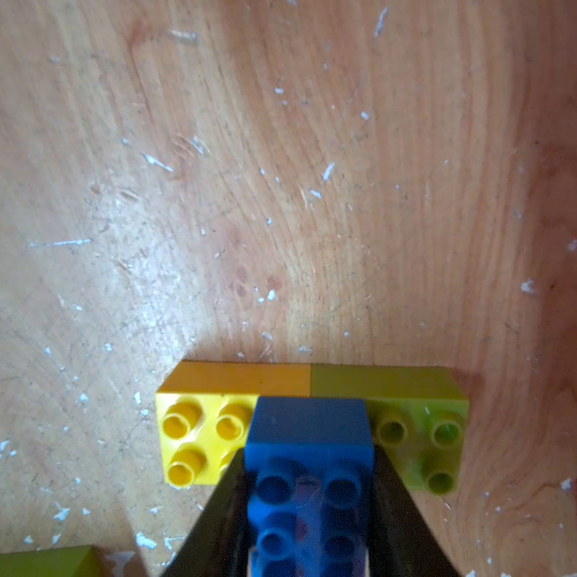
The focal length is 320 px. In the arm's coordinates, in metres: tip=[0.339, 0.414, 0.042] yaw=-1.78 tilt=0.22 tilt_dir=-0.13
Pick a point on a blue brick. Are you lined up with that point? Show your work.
Blue brick: at (307, 423)
Where the gripper would land: (314, 408)
Offset right in the picture ≈ -0.001 m
Offset up in the picture ≈ 0.020 m (as if seen from straight overhead; perspective puts the point's pixel below the landing spot)
Picture right, in the arm's axes = (cos(yaw), sin(yaw)) = (cos(-1.78), sin(-1.78)) = (-0.208, -0.978)
Picture up, in the arm's axes = (-sin(yaw), cos(yaw)) = (0.978, -0.208)
Move = offset right · picture right + offset up · picture up = -0.001 · (-0.208, -0.978) + 0.020 · (0.978, -0.208) = (0.020, -0.003) m
Target = tip + move = (0.339, 0.414) + (0.020, -0.003) = (0.359, 0.411) m
Length of the move = √(0.020² + (-0.003)²) = 0.02022 m
Lined up (within 0.02 m)? 0.02022 ≥ 0.02, so no
